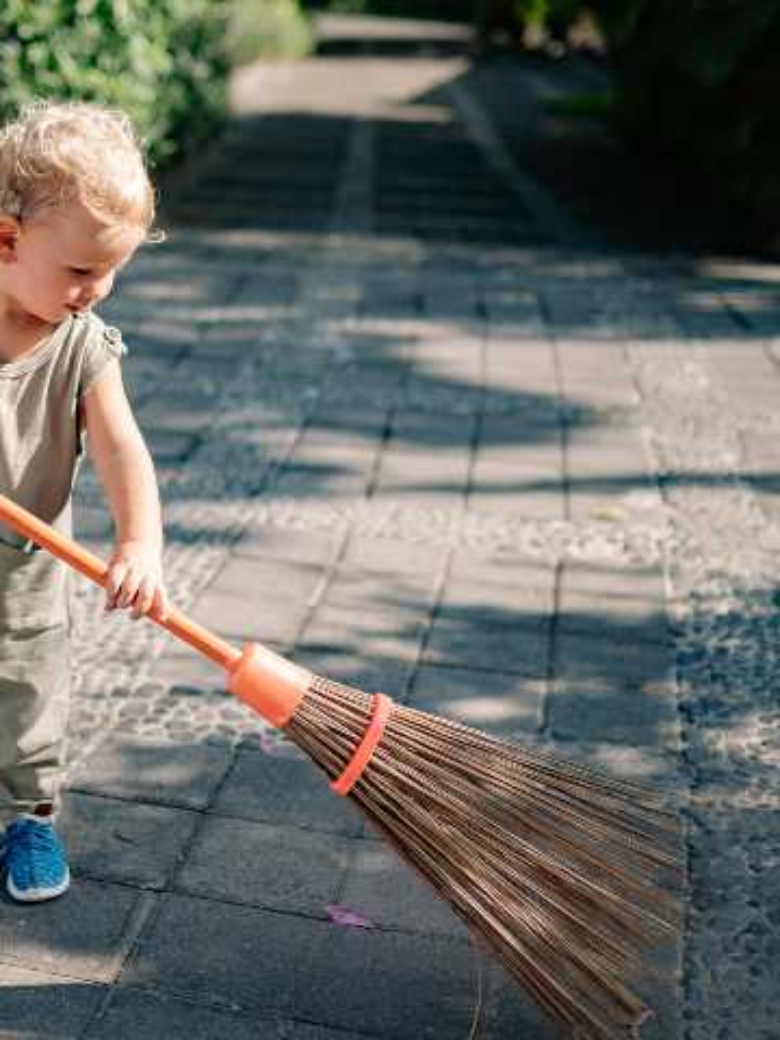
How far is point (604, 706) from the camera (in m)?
3.12
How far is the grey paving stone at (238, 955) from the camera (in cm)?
235.4
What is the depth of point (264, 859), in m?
2.59
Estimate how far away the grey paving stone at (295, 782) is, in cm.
280.9
